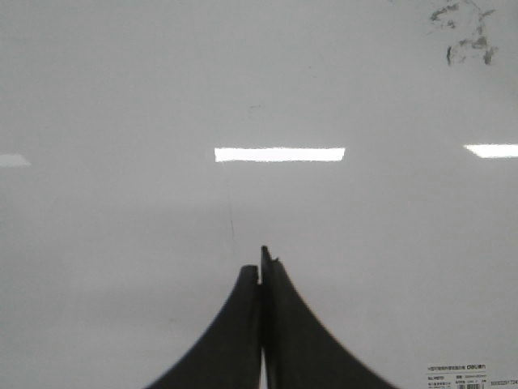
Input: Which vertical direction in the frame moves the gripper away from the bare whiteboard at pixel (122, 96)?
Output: down
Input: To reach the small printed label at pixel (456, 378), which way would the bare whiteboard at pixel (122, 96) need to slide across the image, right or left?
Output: right
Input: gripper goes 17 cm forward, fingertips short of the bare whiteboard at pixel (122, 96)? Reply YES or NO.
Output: YES
